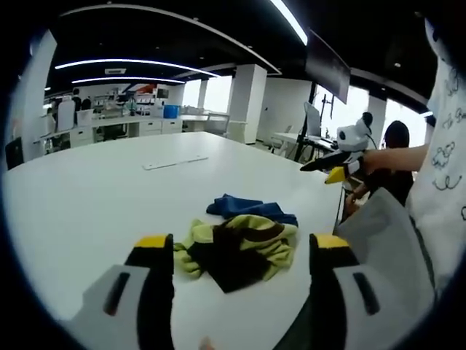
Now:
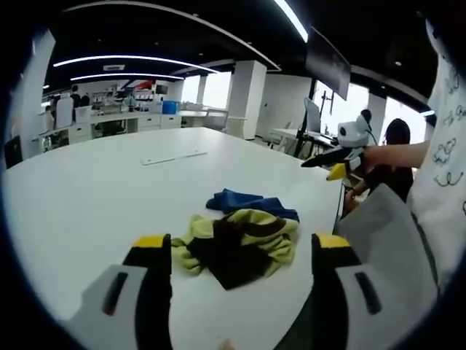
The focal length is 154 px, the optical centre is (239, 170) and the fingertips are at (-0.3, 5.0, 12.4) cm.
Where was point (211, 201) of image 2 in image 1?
[211, 206]
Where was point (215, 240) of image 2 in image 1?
[214, 244]
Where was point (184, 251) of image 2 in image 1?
[184, 256]
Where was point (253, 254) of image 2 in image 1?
[251, 258]
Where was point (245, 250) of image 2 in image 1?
[243, 255]
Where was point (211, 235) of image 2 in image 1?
[211, 240]
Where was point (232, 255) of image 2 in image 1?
[231, 259]
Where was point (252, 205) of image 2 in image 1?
[251, 210]
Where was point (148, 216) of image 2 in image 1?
[150, 221]
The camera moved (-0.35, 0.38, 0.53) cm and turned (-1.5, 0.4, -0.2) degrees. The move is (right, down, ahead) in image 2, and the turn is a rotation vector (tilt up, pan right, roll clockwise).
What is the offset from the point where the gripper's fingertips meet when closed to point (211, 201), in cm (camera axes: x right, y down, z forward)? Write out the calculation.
Match in image 1: (211, 206)
Lens distortion: small
With the camera's turn undone = (211, 206) rotated by (1.5, -0.4, 0.2) degrees = (210, 202)
Disparity in x = 210 - 211 = -1 px, too small to triangulate
Estimated depth ≈ 33.8 cm
Right of the camera ≈ -6.3 cm
Down from the camera ≈ 7.0 cm
From the fingertips = (right, down, depth) - fingertips = (-6.3, 7.0, 33.8) - (-0.3, 5.0, 12.4) = (-6.0, 2.0, 21.4) cm
Is that point where the fingertips would close? no
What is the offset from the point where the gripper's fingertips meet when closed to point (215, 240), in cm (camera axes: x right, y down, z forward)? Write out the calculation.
Match in image 1: (214, 244)
Lens distortion: small
With the camera's turn undone = (214, 244) rotated by (1.5, -0.4, 0.2) degrees = (213, 239)
Disparity in x = 213 - 215 = -2 px, too small to triangulate
Estimated depth ≈ 19.9 cm
Right of the camera ≈ -3.5 cm
Down from the camera ≈ 9.8 cm
From the fingertips = (right, down, depth) - fingertips = (-3.5, 9.8, 19.9) - (-0.3, 5.0, 12.4) = (-3.2, 4.8, 7.5) cm
Is that point where the fingertips would close? no
